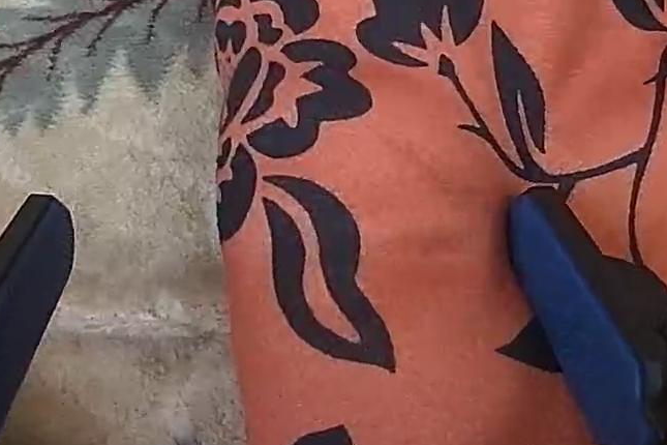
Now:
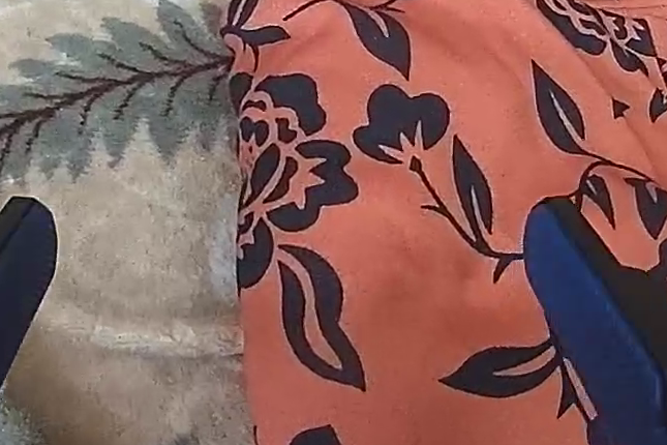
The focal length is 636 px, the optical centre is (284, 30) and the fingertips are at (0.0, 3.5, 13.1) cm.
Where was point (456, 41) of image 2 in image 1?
out of view
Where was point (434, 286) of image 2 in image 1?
[481, 224]
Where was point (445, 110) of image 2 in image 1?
out of view
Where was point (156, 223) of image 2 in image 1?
[138, 172]
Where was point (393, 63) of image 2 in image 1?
out of view
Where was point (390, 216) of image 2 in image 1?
[415, 135]
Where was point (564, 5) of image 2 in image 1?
out of view
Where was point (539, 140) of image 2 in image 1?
[606, 15]
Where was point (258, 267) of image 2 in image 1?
[238, 209]
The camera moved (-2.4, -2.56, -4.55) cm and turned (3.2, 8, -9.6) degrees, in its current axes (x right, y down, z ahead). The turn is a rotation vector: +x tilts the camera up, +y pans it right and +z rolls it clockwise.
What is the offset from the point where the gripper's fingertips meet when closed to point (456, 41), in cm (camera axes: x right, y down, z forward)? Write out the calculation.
Same point in image 1: out of view, so can't triangulate
Depth ≈ 18.8 cm
Right of the camera = (x − centre x) × depth ÷ focal length = (456 − 284) × 18.8 ÷ 636 = 5.1 cm
Down from the camera = (y − centre y) × depth ÷ focal length = (41 − 30) × 18.8 ÷ 636 = 0.3 cm
Offset = (right, down, depth) − fingertips = (5.1, 0.3, 18.8) − (0.0, 3.5, 13.1) = (5.1, -3.2, 5.7) cm
Would closing now pinch that exact spot? no
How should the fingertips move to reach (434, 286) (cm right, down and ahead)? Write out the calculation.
Same point in image 1: (481, 224)
Lens distortion: too large to triangulate
Depth ≈ 14.4 cm
Right of the camera ≈ 3.7 cm
Down from the camera ≈ 6.3 cm
Offset = (right, down, depth) − fingertips = (3.7, 6.3, 14.4) − (0.0, 3.5, 13.1) = (3.7, 2.8, 1.3) cm
Would closing now pinch that exact spot? no
